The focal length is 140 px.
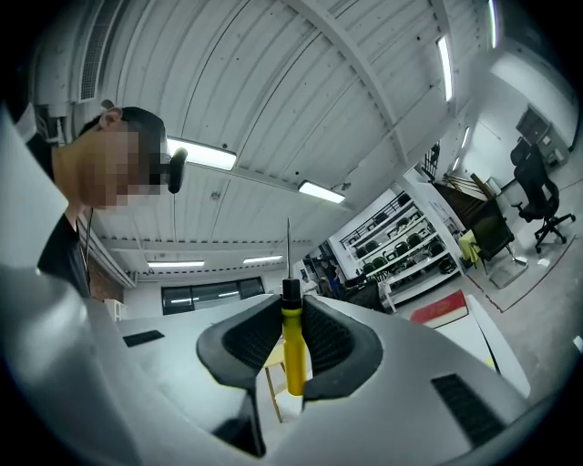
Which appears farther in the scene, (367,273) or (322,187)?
(367,273)

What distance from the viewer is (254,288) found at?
5332mm

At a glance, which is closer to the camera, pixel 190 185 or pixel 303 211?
pixel 190 185

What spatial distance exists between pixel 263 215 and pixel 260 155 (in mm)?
1345

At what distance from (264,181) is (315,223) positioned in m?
2.46

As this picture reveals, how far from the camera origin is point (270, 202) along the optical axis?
8.440 feet

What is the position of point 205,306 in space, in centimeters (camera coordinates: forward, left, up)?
(392.4, 299.4, -266.7)

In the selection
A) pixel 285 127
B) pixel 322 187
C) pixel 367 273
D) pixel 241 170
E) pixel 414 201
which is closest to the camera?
pixel 285 127

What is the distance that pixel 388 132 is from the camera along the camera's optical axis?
172.4 centimetres

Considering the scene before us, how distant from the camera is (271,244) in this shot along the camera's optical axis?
13.164ft

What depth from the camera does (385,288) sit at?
2636mm

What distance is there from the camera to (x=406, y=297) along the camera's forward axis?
2.34 metres

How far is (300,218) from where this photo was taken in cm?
348.2

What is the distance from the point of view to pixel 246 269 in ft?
17.35

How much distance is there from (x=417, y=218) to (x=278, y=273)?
5.38 meters

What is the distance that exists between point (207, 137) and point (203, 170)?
38.6 centimetres

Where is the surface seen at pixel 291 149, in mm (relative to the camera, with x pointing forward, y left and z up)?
(1805, 7, 1130)
